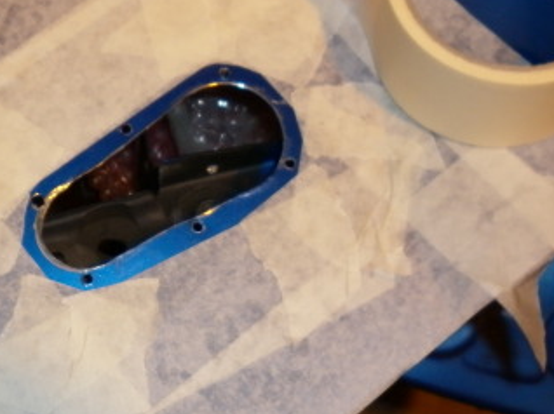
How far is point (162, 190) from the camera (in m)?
0.431
